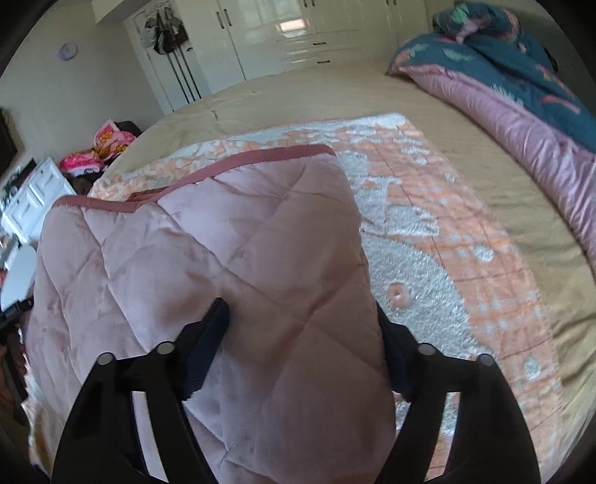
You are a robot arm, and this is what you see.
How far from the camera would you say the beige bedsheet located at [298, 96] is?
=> 25.2in
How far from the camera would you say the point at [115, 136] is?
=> 55.8in
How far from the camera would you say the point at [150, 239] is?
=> 5.5in
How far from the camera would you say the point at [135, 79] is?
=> 69.7in
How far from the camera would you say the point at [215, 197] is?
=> 5.8in
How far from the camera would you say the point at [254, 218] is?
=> 5.2in
